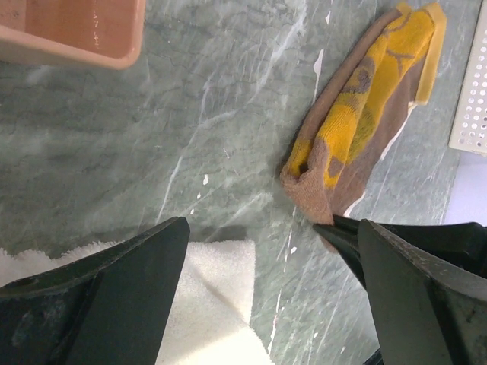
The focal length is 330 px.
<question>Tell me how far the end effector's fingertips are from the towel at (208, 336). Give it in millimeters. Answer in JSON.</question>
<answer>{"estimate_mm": 103}</answer>
